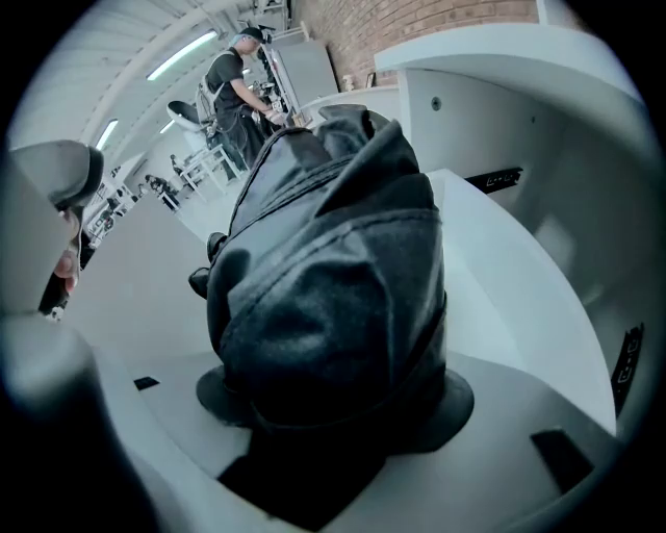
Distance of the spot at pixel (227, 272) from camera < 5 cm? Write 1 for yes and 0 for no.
0
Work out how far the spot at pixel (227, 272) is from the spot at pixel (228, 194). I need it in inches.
Somewhere around 119.3 in.
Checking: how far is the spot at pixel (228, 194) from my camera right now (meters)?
2.292 m, roughly.
